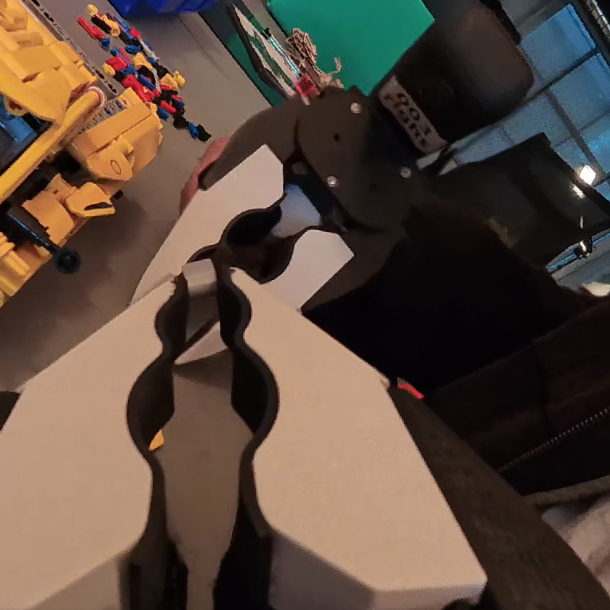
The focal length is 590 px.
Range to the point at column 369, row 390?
98 mm.
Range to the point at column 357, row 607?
65 mm.
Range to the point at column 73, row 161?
225 mm.
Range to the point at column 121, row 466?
77 mm.
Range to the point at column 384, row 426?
91 mm.
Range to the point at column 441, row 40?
233 mm.
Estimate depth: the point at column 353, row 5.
1349 mm.
